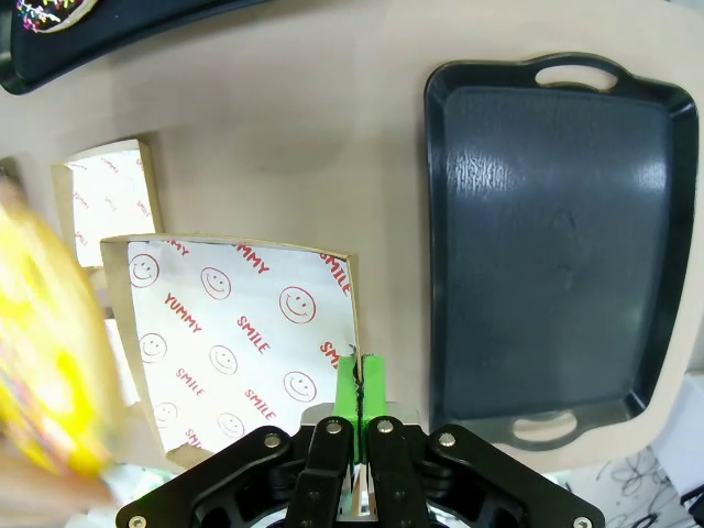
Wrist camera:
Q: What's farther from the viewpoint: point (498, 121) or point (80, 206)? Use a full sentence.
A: Of point (498, 121) and point (80, 206), the camera is farther from point (80, 206).
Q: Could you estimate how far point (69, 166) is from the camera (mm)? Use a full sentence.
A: From the viewpoint of this photo, point (69, 166) is 349mm away.
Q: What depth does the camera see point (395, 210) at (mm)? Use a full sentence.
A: Point (395, 210) sits 347mm from the camera.
